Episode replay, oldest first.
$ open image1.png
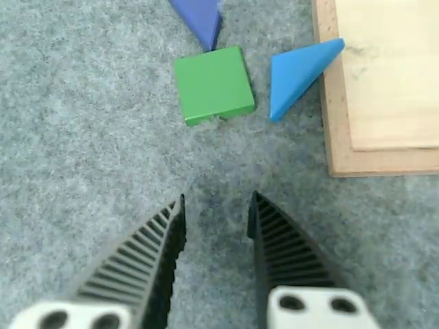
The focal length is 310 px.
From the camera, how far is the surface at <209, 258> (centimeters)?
Maybe 14.6 cm.
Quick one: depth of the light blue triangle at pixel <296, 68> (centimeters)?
I'd estimate 14.7 cm.
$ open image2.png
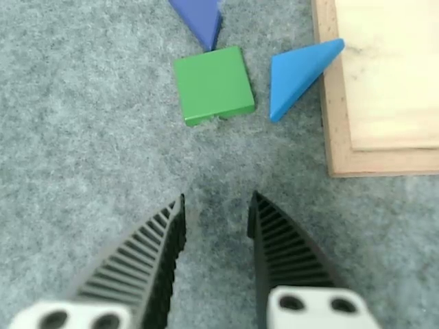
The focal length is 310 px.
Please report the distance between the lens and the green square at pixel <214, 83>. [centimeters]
I'd estimate 15.4 cm.
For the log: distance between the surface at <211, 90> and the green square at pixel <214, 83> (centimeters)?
Roughly 0.4 cm.
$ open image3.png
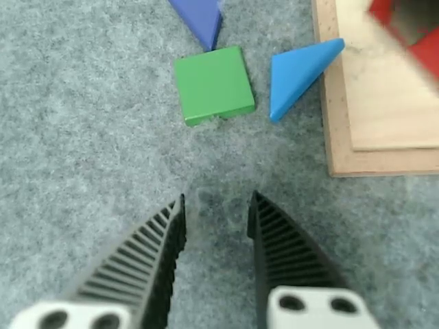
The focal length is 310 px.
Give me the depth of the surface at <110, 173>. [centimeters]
Looks like 16.0 cm.
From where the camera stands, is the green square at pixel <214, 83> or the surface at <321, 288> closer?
The surface at <321, 288> is the nearer one.
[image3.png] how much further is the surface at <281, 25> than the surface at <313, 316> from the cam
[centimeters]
9.8 cm farther.
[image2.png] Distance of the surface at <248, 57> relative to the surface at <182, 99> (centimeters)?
Close to 4.3 cm.
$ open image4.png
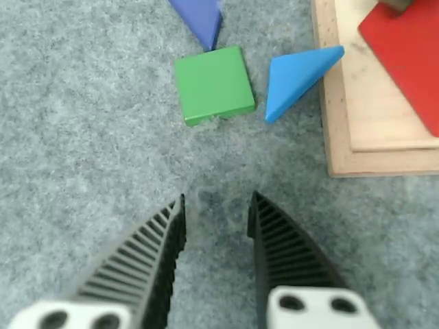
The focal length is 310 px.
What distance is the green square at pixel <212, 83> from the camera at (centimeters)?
The camera is 15.4 cm from the green square at pixel <212, 83>.
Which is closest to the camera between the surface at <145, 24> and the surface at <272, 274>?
The surface at <272, 274>, by the look of it.
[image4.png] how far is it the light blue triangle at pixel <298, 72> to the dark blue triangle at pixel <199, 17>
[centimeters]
I'd say 6.2 cm.
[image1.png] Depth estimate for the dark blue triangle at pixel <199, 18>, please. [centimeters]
It's 16.5 cm away.
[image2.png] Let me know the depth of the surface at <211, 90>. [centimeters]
Roughly 15.4 cm from the viewpoint.
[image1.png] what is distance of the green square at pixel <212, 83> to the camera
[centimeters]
I'd say 15.5 cm.
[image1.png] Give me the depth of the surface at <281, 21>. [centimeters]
That's 16.9 cm.
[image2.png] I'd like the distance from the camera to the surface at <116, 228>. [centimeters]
Roughly 15.3 cm.
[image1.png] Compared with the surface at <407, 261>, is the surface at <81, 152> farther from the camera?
yes
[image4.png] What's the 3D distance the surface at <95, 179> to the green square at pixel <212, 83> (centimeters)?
Around 7.7 cm.
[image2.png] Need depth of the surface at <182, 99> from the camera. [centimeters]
Approximately 15.4 cm.
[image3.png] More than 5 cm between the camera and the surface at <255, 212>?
yes
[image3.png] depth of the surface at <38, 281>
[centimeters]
15.1 cm from the camera.
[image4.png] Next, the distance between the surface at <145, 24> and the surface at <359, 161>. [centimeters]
I get 13.6 cm.
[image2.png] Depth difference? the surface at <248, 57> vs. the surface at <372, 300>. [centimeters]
2.9 cm more distance.
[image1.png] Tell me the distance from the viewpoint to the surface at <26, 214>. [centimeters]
About 15.9 cm from the camera.
